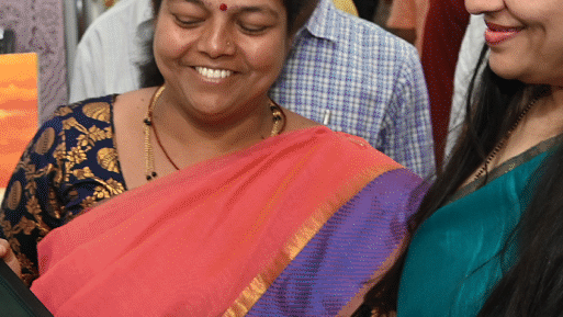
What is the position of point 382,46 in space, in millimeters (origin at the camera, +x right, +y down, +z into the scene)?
(237, -268, 2404)

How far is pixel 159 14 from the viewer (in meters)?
1.71

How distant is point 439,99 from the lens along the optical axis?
3072 millimetres

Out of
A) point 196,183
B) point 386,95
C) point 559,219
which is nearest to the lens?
point 559,219

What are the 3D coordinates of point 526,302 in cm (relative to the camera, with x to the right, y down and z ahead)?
(27, 16, 111)

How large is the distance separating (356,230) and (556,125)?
0.41m

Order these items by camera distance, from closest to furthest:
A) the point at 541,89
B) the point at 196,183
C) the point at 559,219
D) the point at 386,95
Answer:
the point at 559,219 → the point at 541,89 → the point at 196,183 → the point at 386,95

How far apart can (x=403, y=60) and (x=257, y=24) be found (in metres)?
0.84

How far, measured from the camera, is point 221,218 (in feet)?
5.09

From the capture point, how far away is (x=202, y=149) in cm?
171

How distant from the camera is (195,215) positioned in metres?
1.55

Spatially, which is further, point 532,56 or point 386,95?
point 386,95

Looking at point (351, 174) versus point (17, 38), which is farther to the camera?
point (17, 38)

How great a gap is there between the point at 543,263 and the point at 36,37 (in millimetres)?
1899

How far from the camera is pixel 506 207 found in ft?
3.98

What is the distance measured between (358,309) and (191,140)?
0.43 m

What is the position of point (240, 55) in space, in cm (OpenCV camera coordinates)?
(-7, -17, 163)

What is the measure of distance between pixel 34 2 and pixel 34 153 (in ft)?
3.41

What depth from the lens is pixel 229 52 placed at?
5.30 feet

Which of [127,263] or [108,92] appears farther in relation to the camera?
[108,92]

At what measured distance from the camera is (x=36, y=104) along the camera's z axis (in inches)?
80.3

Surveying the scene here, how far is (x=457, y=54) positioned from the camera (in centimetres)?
308

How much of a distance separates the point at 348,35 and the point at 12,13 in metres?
0.90
